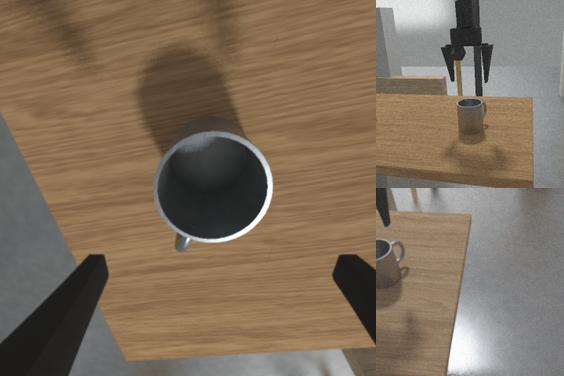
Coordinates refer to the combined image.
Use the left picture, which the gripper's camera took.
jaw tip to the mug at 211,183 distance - 0.153 meters
